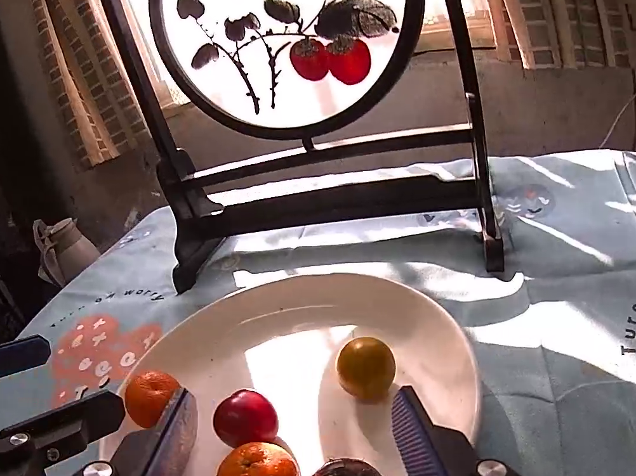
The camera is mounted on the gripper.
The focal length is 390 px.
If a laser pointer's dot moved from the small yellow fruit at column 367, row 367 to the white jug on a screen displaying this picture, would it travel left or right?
left
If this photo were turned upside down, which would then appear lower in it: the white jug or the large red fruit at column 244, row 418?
the white jug
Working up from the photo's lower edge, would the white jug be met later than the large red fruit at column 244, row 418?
yes
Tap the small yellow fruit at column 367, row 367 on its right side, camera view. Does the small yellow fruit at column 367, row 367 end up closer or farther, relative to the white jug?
closer
